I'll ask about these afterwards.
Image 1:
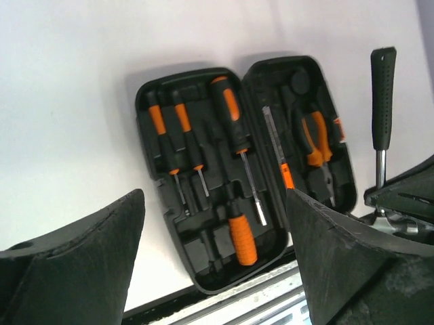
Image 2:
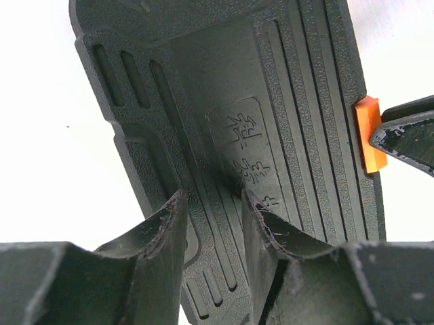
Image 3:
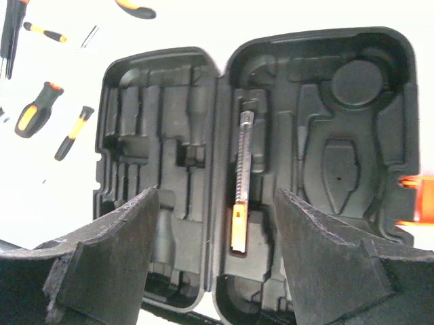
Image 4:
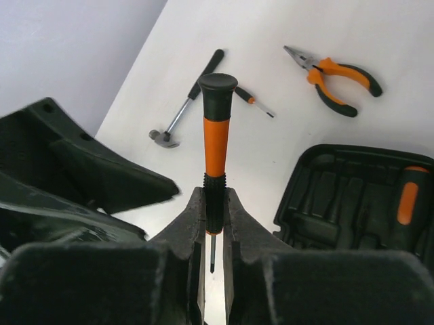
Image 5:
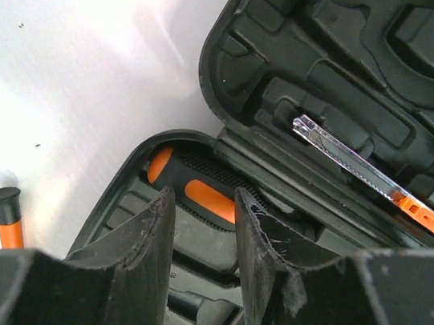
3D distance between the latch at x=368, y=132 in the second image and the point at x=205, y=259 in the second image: 5 in.
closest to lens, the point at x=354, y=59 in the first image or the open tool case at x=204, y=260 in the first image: The open tool case at x=204, y=260 in the first image.
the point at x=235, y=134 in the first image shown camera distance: 13 in.
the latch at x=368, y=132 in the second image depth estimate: 5 in.
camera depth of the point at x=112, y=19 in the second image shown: 5 in.
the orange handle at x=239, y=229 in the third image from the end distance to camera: 9 in.
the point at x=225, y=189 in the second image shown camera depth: 6 in.
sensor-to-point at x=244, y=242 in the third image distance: 9 in.
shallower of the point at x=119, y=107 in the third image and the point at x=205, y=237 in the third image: The point at x=205, y=237 in the third image.
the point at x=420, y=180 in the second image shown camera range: 9 in.
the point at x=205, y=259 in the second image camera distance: 6 in.
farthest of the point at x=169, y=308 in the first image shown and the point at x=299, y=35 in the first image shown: The point at x=299, y=35 in the first image shown.
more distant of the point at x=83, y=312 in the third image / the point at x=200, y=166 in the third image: The point at x=200, y=166 in the third image.
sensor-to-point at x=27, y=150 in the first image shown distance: 10 in.
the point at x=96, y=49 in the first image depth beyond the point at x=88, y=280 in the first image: 8 in.
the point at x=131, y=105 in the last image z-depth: 7 in.
